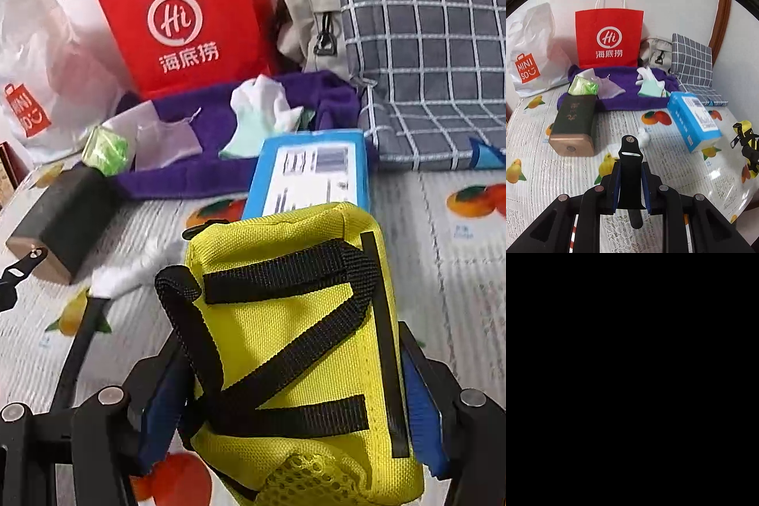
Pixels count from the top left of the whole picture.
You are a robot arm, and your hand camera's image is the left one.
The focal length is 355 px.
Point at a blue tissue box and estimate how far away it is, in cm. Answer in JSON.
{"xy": [309, 175], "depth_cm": 26.0}
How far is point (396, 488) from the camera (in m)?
0.074
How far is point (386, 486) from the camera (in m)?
0.075
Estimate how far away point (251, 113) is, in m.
0.379
